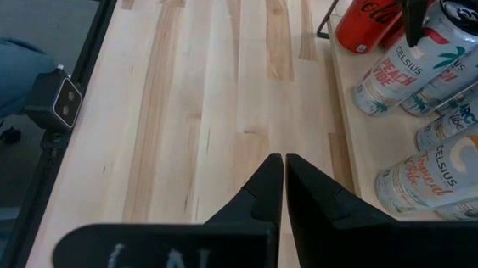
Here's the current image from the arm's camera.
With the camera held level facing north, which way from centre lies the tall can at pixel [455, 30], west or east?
east
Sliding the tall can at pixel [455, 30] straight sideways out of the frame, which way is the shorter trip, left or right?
right
